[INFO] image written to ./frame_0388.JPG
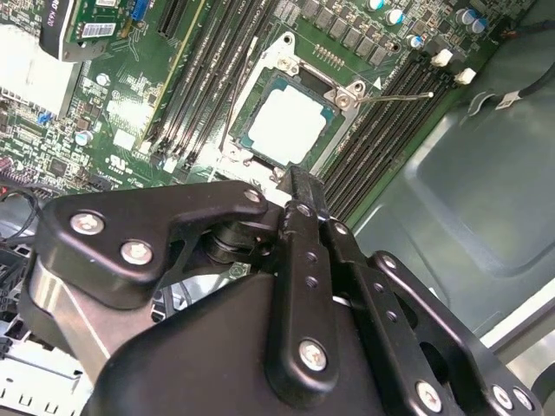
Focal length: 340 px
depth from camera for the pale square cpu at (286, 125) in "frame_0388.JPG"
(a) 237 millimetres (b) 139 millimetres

a

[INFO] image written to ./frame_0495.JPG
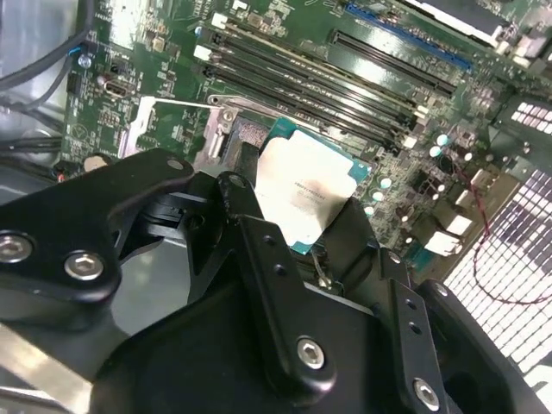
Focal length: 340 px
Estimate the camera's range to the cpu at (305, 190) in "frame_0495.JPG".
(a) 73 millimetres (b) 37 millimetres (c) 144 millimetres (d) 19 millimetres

c

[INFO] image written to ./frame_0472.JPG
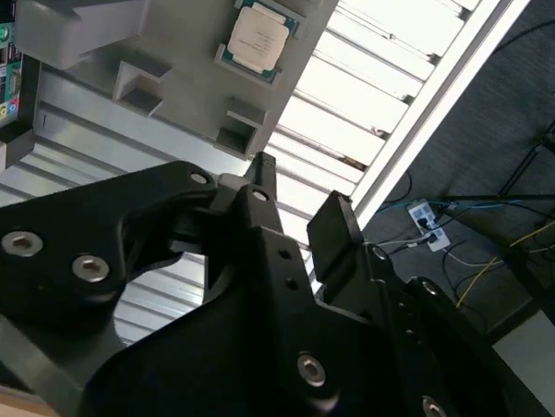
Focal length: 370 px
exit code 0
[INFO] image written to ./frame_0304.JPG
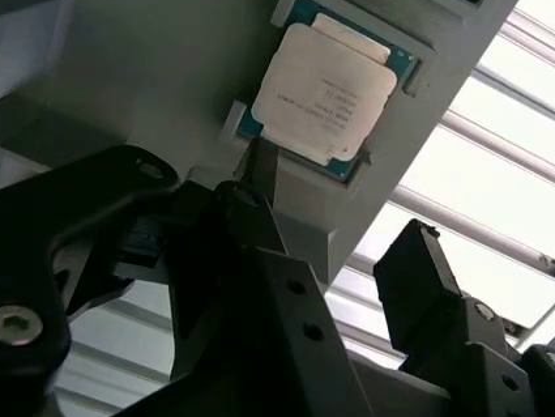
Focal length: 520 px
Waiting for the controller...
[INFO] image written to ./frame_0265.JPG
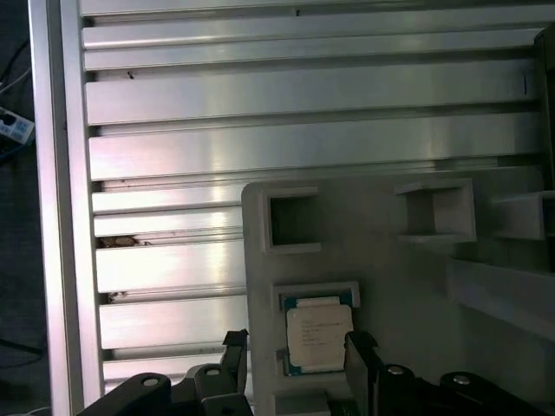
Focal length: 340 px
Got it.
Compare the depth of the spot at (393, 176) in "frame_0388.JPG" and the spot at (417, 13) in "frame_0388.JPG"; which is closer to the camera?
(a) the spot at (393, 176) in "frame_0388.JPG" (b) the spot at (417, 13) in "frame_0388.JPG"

b

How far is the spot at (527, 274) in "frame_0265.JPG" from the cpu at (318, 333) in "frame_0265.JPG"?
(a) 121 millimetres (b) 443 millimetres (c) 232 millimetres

a

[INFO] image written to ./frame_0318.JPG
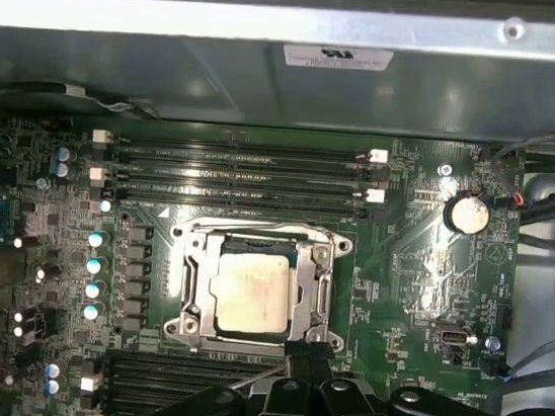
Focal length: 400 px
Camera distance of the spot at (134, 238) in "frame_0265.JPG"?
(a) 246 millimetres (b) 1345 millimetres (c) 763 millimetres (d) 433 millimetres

a

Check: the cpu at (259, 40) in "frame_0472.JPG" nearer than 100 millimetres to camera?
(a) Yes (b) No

b

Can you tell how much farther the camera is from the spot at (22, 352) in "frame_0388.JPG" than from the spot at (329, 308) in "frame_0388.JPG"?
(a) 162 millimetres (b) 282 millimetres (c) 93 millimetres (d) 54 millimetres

a

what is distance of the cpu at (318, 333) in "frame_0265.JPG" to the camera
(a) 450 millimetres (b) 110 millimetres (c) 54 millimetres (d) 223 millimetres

d

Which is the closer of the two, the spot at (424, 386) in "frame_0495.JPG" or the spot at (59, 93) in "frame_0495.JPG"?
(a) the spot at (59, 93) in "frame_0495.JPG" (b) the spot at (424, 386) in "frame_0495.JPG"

b

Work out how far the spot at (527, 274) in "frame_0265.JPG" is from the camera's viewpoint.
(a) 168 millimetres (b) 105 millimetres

a

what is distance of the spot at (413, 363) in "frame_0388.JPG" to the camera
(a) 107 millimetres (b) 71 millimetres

b

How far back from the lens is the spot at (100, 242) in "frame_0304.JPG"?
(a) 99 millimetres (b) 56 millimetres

a

